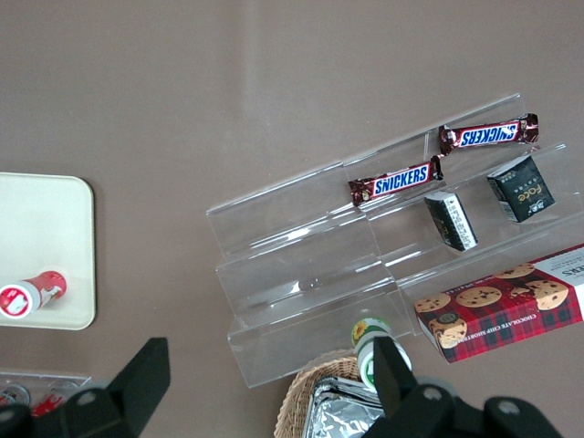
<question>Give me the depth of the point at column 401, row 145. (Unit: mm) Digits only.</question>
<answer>569</answer>
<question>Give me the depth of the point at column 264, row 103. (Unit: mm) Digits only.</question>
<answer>566</answer>
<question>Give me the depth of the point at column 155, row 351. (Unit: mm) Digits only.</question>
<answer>127</answer>
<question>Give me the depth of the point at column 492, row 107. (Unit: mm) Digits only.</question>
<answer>562</answer>
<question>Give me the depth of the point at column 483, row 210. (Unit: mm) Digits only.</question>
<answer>580</answer>
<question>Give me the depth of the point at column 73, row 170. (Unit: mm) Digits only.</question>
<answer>581</answer>
